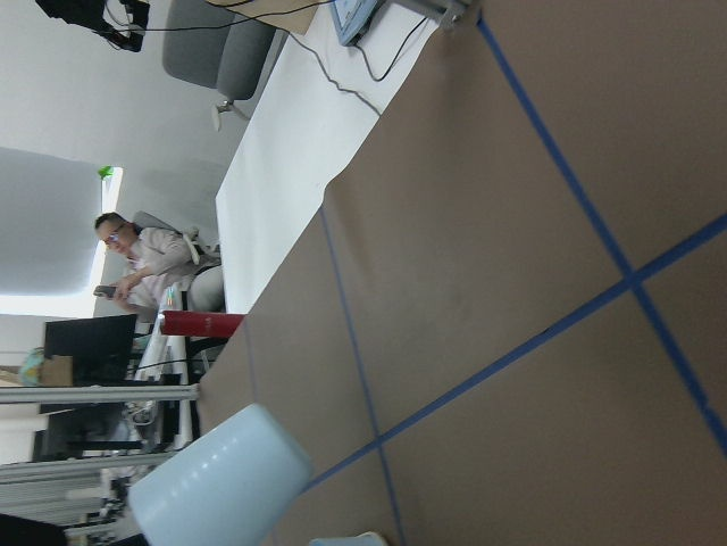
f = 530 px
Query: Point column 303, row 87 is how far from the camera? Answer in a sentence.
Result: Point column 303, row 87 appears at a camera distance of 1248 millimetres.
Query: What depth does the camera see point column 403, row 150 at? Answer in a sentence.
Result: The camera is separated from point column 403, row 150 by 690 millimetres.
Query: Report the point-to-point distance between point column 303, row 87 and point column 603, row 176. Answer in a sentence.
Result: Point column 303, row 87 and point column 603, row 176 are 950 millimetres apart.
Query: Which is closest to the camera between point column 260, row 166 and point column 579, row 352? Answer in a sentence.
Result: For point column 260, row 166 versus point column 579, row 352, closer to the camera is point column 579, row 352.
